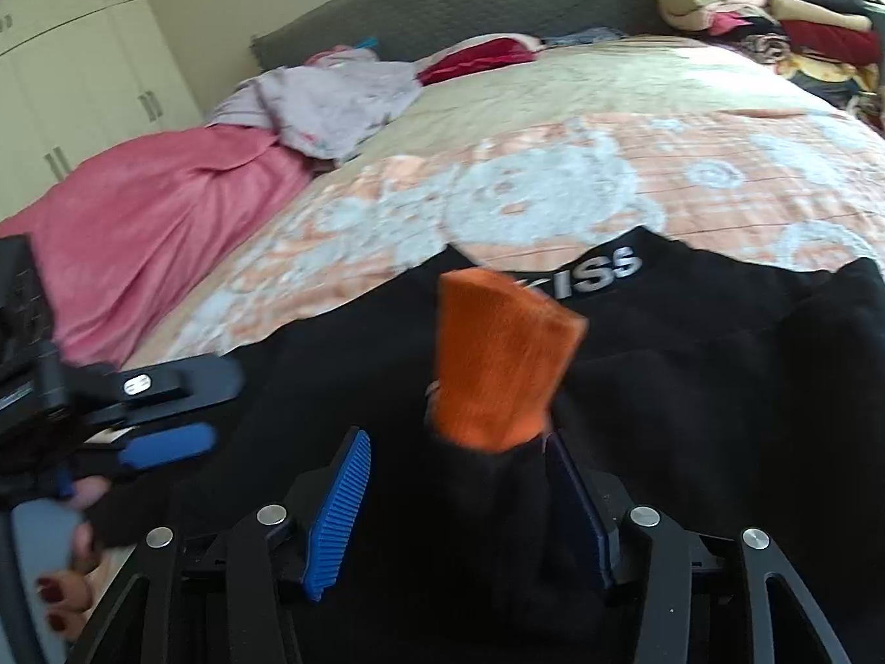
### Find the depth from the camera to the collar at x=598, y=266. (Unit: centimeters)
It's 21.5 centimeters away.

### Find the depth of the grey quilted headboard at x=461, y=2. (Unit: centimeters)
It's 135.9 centimeters away.

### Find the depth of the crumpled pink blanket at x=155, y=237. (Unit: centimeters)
It's 44.3 centimeters away.

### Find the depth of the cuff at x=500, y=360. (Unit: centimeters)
It's 13.7 centimeters away.

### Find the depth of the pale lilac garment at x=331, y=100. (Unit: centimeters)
It's 80.6 centimeters away.

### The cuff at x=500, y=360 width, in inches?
About 1.8 inches across.

